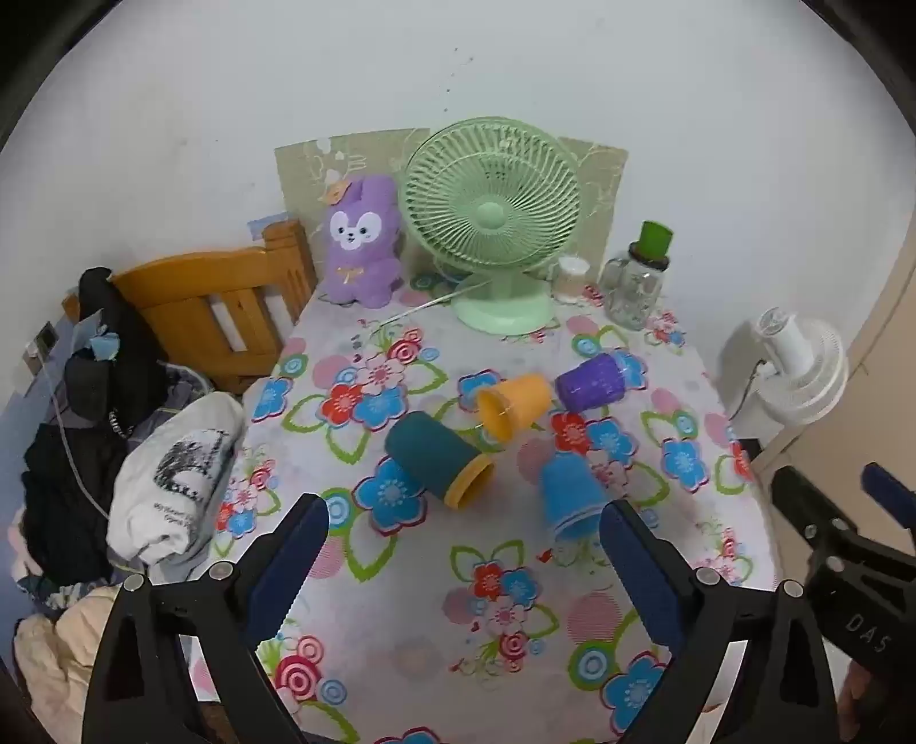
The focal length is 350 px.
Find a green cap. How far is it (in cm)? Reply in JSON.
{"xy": [653, 241], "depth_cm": 44.1}
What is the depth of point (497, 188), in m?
0.33
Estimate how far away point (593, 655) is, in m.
0.26
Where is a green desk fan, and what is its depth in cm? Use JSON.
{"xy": [491, 197], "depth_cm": 33.5}
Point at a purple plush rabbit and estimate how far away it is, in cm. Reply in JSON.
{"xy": [364, 223], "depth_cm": 49.2}
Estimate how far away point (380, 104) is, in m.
0.39
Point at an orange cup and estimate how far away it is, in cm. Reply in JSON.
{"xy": [513, 404], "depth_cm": 37.1}
